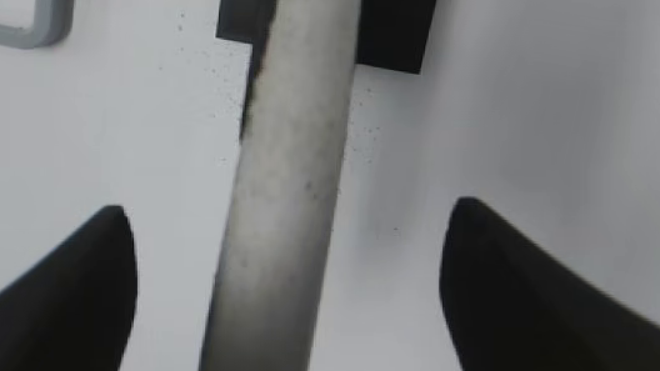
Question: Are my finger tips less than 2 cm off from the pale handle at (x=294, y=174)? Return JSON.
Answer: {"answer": false}

